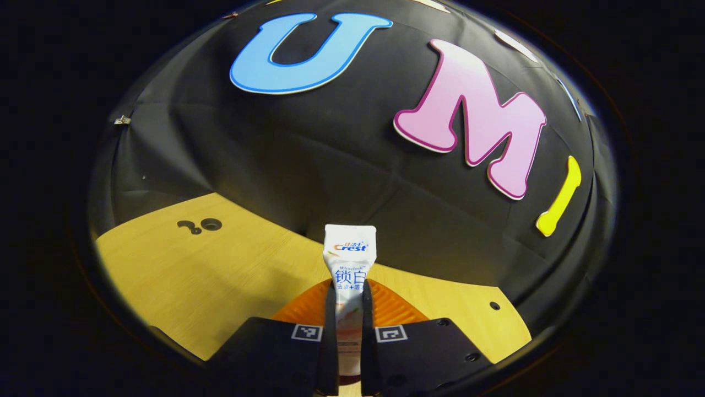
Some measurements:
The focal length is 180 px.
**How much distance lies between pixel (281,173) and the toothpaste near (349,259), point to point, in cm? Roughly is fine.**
26

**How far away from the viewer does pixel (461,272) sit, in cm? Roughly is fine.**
38

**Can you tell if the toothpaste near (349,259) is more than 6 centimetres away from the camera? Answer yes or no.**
Yes.

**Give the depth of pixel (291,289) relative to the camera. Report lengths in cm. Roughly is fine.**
25

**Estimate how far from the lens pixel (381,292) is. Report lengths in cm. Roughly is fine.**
11

